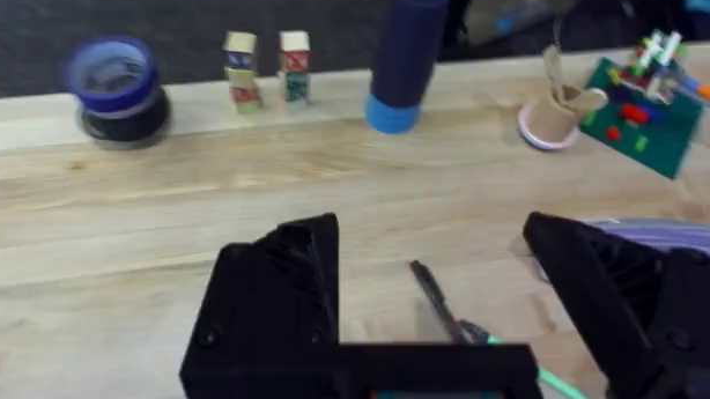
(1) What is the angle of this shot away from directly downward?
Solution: 27 deg
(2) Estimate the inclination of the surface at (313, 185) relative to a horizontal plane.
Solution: 0 deg
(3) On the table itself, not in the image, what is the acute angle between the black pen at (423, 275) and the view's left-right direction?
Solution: 62 deg
